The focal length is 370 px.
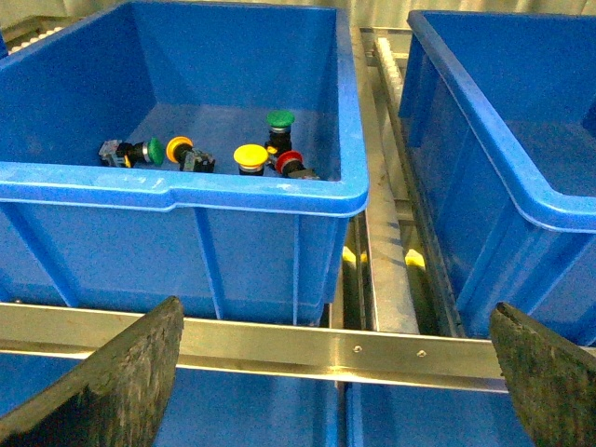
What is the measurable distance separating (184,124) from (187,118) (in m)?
0.02

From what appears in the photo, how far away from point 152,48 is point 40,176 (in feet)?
1.61

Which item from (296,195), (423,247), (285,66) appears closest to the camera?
(296,195)

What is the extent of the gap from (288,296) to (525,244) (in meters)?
0.18

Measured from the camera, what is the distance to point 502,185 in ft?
0.87

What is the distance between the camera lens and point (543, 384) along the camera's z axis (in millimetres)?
80

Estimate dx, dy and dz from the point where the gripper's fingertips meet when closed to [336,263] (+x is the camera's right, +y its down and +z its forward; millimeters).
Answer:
(21, 5, 178)

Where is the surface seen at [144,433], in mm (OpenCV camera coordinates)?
(-34, 47, 84)

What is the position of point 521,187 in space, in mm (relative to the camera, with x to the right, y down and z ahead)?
(140, -25, 230)

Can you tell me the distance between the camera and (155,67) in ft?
2.11

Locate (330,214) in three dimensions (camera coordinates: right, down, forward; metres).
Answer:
(0.020, -0.008, 0.222)

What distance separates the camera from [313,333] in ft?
0.99

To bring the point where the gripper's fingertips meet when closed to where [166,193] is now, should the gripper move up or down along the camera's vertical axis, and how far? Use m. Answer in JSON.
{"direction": "up", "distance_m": 0.042}

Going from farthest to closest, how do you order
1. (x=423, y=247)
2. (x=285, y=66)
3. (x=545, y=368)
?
(x=285, y=66)
(x=423, y=247)
(x=545, y=368)

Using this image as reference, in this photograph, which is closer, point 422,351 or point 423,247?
point 422,351

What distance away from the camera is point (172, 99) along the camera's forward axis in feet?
2.23

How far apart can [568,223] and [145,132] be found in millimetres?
586

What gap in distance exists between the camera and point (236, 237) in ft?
0.85

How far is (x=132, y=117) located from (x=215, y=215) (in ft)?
1.47

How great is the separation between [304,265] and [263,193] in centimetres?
8.2

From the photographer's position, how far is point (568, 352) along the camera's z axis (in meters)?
0.08

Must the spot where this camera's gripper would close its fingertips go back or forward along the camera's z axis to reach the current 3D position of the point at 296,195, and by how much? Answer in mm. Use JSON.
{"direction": "forward", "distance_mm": 115}

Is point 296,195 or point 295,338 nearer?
point 296,195

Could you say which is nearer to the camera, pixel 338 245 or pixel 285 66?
pixel 338 245

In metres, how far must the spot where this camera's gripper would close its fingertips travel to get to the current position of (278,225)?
0.15

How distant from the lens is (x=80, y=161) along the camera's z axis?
47.7 cm

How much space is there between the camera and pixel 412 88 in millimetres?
567
